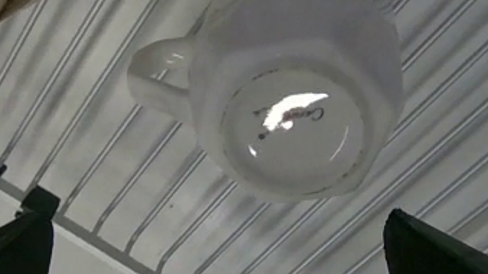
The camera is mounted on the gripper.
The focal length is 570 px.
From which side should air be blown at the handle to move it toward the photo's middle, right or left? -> left
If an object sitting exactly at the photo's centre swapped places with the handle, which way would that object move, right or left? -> left
